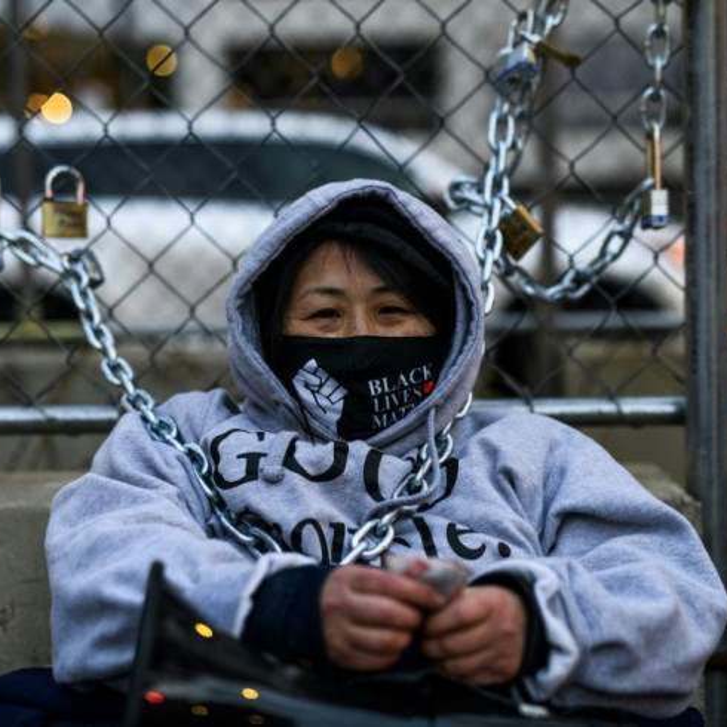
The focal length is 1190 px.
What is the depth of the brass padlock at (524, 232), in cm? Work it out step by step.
Endpoints: (535, 217), (503, 251)
Actual size ≈ 9.4 cm
Size in pixels = √((535 - 503)² + (251 - 217)²) = 47 px
Depth = focal length × actual size / size in pixels = 1190 × 9.4 / 47 = 238.0 cm
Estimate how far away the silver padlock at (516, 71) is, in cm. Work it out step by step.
Endpoints: (519, 43), (519, 91)
Actual size ≈ 9.8 cm
Size in pixels = 91 - 43 = 48 px
Depth = focal length × actual size / size in pixels = 1190 × 9.8 / 48 = 243.0 cm
